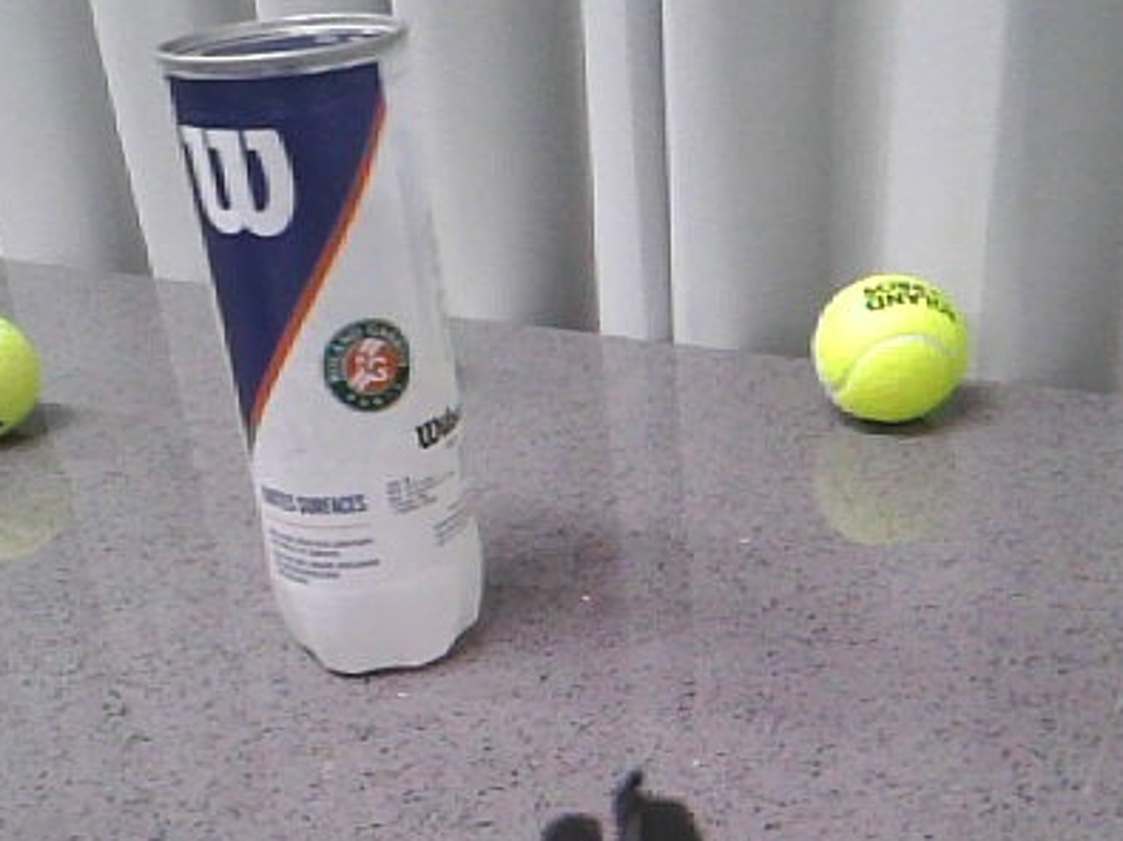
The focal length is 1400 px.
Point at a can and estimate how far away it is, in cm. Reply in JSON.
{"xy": [291, 106], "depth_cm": 38.1}
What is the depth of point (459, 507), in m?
0.470
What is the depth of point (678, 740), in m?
0.444
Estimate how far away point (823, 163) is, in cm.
70.8
